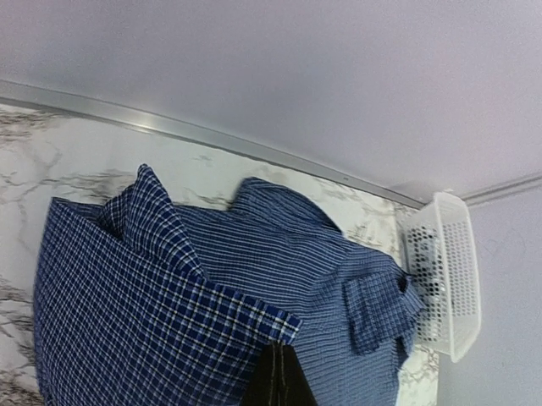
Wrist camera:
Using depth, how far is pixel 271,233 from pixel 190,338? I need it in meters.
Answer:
0.238 m
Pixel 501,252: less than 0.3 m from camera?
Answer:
No
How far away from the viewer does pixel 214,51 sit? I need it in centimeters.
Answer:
22.6 cm
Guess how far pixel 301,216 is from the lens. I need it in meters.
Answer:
0.392 m
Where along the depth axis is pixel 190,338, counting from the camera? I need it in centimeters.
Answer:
10.1 cm
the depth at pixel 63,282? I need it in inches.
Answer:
5.7 in
